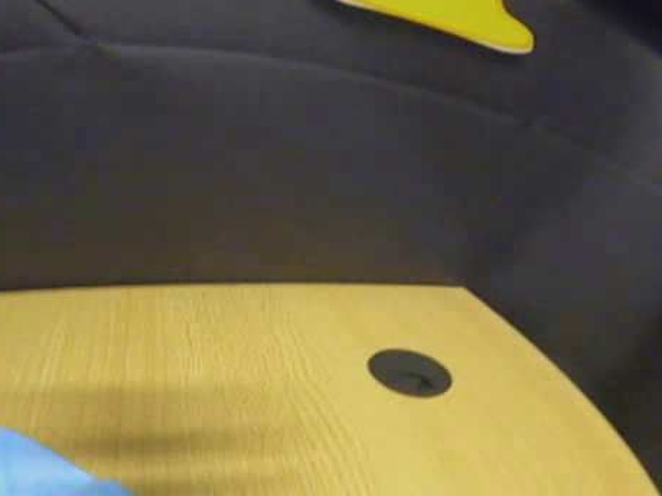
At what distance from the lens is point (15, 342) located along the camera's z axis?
249mm

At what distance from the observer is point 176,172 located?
307 mm

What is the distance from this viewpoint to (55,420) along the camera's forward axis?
197mm

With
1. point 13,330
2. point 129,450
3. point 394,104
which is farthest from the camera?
point 394,104

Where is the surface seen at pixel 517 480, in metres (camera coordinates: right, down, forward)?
(0.134, 0.148, 0.245)

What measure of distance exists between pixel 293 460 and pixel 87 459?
11.0cm

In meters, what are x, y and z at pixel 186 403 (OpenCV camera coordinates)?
(-0.081, 0.101, 0.241)

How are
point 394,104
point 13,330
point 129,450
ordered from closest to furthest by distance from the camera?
point 129,450
point 13,330
point 394,104

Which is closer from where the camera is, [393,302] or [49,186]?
[49,186]

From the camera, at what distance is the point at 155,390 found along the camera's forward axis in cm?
24.4

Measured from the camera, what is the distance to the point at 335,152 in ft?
1.14

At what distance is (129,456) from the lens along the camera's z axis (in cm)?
19.1

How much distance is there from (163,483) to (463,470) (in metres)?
0.18

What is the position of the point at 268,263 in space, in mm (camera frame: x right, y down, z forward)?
(-53, 15, 389)

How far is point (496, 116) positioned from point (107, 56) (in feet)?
1.01

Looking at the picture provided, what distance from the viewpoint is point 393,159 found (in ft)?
1.21

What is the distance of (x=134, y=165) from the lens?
0.953ft

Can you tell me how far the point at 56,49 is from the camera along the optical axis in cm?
22.4

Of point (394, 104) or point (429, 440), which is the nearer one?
point (429, 440)

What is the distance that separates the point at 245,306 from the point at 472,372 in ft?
0.63

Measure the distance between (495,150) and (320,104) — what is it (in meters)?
0.18

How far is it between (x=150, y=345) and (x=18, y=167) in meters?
0.17

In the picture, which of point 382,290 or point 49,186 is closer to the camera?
point 49,186
